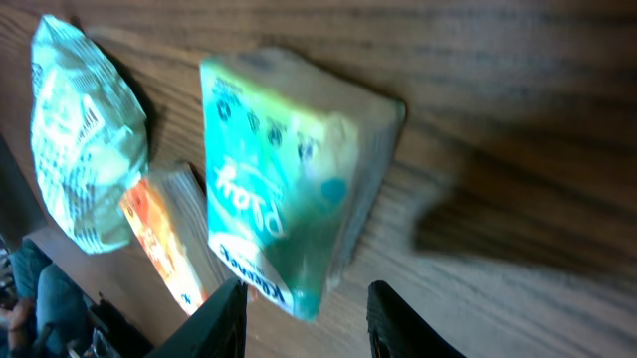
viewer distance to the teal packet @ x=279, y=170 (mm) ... 73
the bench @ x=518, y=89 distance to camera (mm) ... 68
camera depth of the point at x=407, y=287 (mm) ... 110
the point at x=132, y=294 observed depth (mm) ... 332
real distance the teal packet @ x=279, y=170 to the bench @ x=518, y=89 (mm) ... 54
